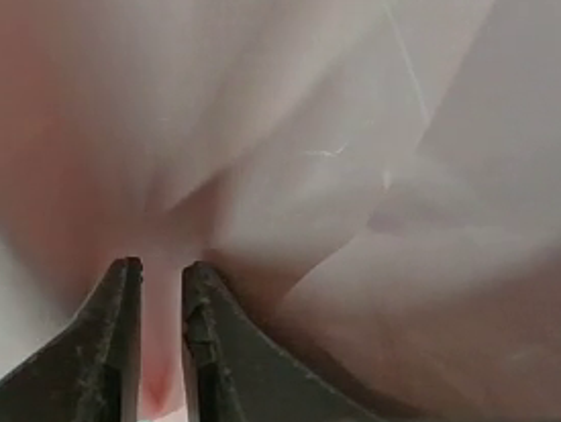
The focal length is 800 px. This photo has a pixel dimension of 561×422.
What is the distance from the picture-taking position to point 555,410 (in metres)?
0.115

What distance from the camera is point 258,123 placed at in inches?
5.02

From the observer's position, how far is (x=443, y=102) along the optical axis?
0.349 feet

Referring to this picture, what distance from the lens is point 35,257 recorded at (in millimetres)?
159

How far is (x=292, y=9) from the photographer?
0.115 metres

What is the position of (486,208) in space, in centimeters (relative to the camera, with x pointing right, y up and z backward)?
(2.7, 0.0, -10.9)

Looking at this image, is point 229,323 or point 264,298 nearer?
point 229,323

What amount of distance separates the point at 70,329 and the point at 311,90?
0.049 m

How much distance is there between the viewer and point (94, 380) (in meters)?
0.089

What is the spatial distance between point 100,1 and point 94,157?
3.0 cm

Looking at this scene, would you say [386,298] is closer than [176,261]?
Yes

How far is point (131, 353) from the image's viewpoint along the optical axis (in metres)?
0.107

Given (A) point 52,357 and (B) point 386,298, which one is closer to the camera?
(A) point 52,357

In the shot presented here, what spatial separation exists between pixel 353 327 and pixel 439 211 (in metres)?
0.029

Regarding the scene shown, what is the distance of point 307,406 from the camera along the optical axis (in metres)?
0.083

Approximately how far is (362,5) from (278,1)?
14 millimetres

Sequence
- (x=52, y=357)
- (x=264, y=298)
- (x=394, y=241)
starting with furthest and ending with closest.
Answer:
1. (x=264, y=298)
2. (x=394, y=241)
3. (x=52, y=357)

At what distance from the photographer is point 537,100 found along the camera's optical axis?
0.327ft

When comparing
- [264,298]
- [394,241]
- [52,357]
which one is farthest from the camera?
[264,298]

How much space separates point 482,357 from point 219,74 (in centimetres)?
5.8

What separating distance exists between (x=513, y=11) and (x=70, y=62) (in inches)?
3.13

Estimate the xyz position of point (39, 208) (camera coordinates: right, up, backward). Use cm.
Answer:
(-4.8, 0.0, -15.6)

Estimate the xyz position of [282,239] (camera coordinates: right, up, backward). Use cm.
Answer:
(0.0, -0.5, -13.4)
